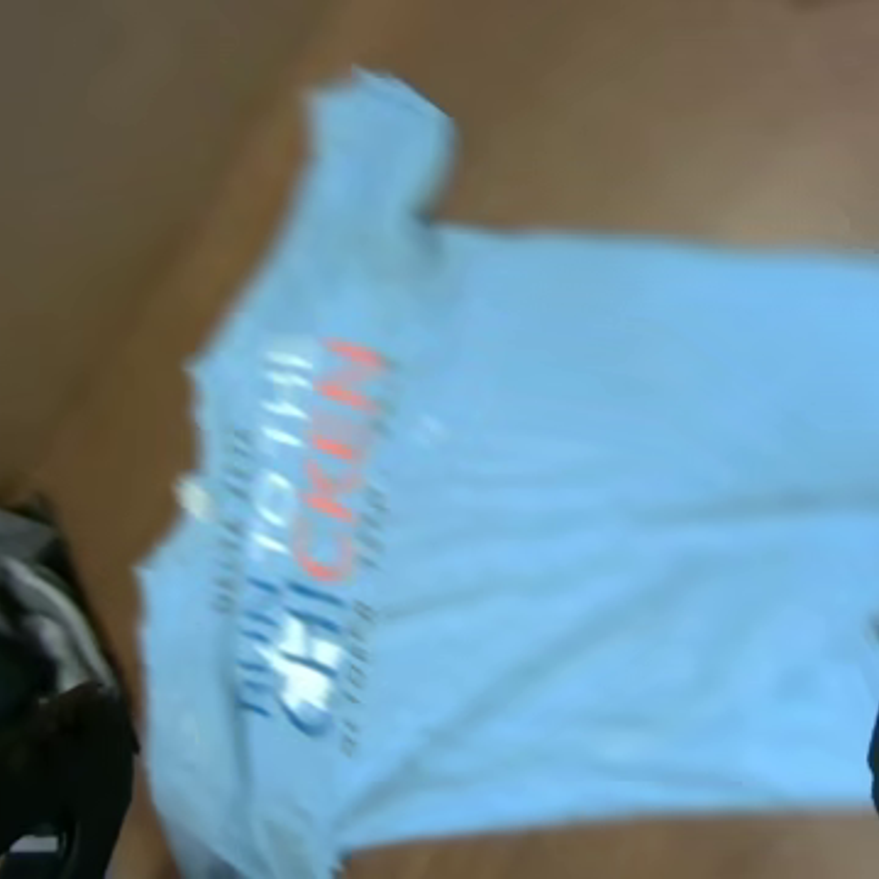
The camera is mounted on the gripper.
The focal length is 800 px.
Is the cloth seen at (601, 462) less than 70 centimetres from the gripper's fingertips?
Yes

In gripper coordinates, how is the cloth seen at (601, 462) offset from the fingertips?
6.1 centimetres right; 15.1 centimetres down; 37.5 centimetres forward

